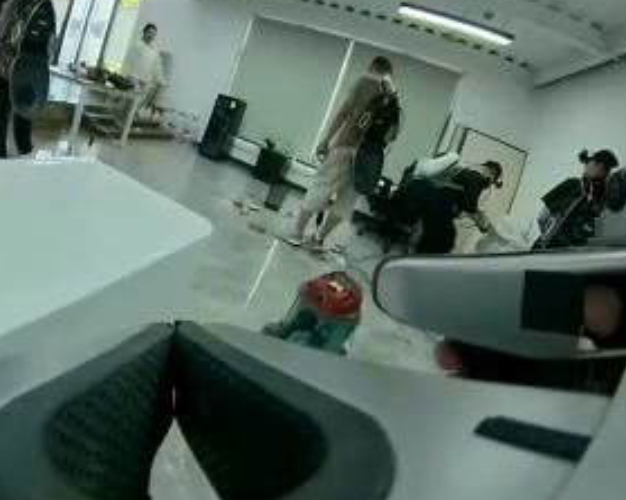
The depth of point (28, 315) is 20.0 inches.
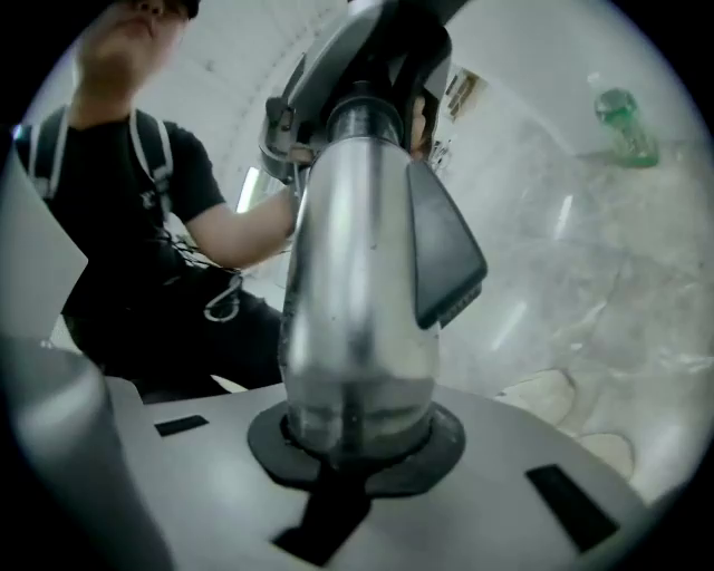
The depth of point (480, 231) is 26.1 inches.
